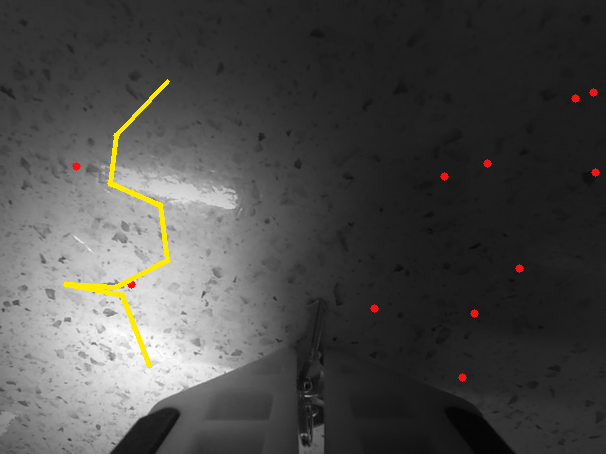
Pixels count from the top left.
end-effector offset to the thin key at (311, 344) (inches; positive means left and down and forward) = +0.0, -0.4, +0.0
